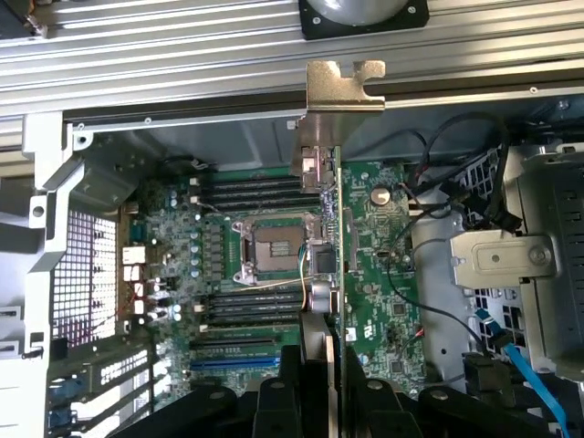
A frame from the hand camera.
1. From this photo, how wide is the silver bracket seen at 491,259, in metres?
Roughly 0.046 m
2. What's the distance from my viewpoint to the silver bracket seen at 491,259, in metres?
Roughly 0.299 m
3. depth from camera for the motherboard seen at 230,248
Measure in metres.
Roughly 0.394 m
